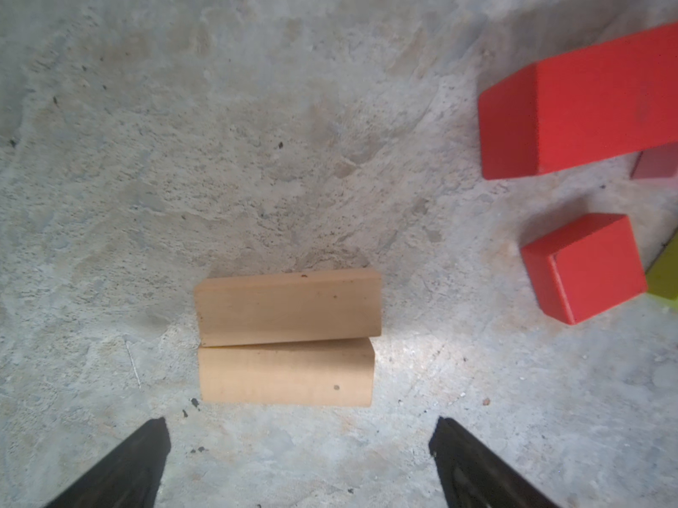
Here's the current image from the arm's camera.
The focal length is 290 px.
To reach the tan bar near (x=313, y=305) starting at the red block near (x=584, y=267), which would be the wrong way to move in the image, right or left? -> right
Should I advise someone starting from the tan bar near (x=313, y=305) to search to the right in the image for the red block near (x=584, y=267)? -> yes
